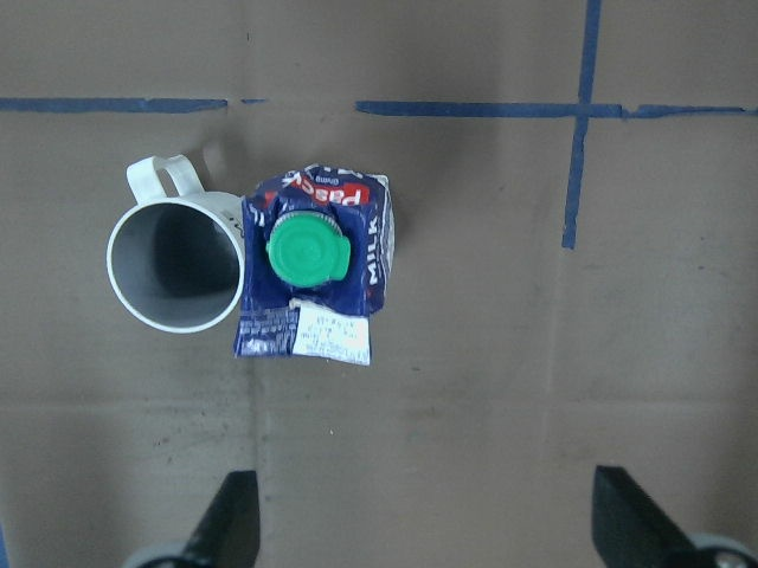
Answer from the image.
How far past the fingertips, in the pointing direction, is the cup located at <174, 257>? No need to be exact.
Approx. 10 inches
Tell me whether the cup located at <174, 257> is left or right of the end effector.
Left
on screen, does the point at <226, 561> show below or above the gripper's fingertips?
Below
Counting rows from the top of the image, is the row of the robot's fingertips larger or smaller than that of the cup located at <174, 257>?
Larger
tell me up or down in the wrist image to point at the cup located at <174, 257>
Up
